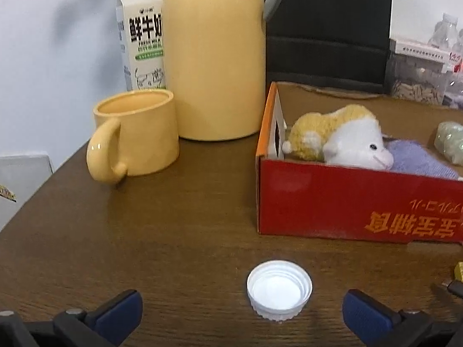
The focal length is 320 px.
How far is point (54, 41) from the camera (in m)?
0.573
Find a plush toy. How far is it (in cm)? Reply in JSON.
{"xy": [342, 136], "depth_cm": 27.1}
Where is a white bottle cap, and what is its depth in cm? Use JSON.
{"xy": [279, 290], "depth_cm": 19.1}
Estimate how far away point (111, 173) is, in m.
0.297
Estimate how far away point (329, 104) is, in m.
0.399
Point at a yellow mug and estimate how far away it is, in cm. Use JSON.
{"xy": [133, 140], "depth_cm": 31.4}
